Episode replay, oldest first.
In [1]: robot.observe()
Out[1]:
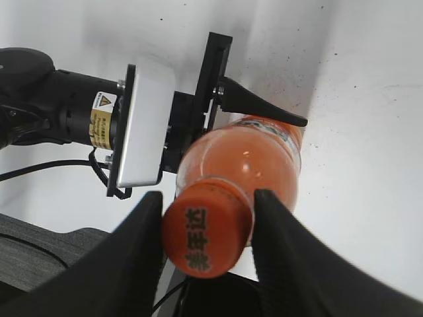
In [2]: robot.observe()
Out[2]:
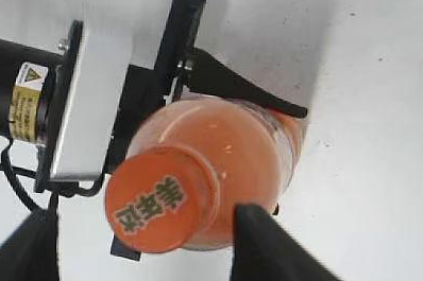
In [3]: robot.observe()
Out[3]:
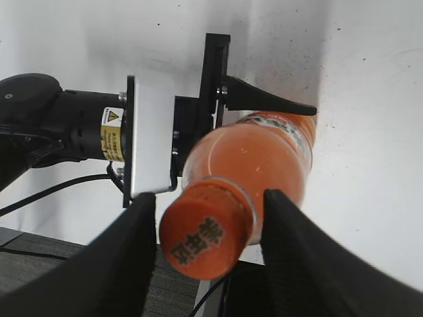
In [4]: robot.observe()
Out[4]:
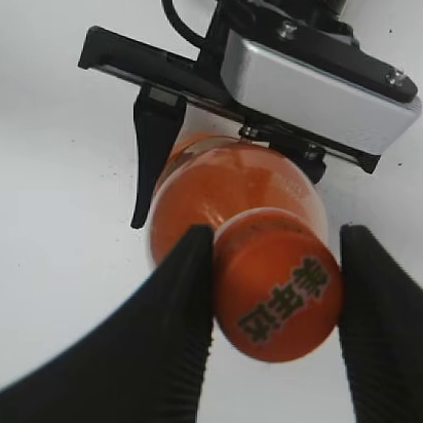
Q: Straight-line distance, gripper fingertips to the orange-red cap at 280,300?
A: 1.8 cm.
